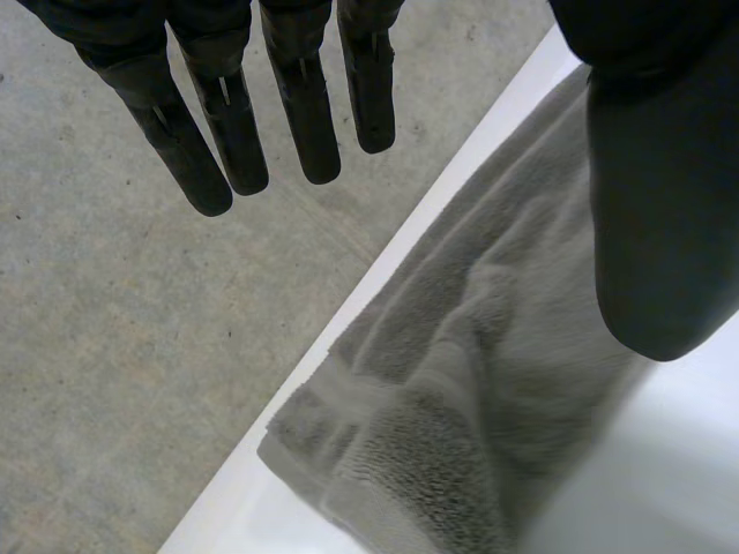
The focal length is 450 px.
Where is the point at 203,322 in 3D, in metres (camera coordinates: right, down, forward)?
(-0.219, 0.055, 0.595)

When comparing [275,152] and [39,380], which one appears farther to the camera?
[275,152]

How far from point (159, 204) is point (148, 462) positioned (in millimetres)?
327

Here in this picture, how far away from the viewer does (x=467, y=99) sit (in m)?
0.755

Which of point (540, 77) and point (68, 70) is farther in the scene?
point (540, 77)

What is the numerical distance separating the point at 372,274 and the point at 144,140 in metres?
0.345

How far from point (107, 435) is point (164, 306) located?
170mm

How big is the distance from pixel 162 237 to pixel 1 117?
0.215 metres

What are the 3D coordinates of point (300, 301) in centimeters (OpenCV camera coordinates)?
(-9.9, 3.0, 64.2)

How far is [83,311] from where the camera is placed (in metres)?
0.545

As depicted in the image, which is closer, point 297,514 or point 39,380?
point 297,514

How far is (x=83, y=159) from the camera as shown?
547 mm

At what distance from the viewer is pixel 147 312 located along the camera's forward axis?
22.45 inches

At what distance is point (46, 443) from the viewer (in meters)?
0.529

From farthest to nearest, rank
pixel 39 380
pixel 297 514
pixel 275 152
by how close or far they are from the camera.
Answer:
1. pixel 275 152
2. pixel 39 380
3. pixel 297 514

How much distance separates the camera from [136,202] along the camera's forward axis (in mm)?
568

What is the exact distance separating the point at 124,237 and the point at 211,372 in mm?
204

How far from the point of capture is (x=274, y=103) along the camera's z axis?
24.94 inches

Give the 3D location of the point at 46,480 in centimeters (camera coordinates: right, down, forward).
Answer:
(-38.1, 23.5, 52.8)

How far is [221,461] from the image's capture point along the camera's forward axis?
1.960ft

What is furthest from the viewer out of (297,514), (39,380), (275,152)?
(275,152)

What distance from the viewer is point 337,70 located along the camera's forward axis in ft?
2.197

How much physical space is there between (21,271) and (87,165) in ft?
0.479
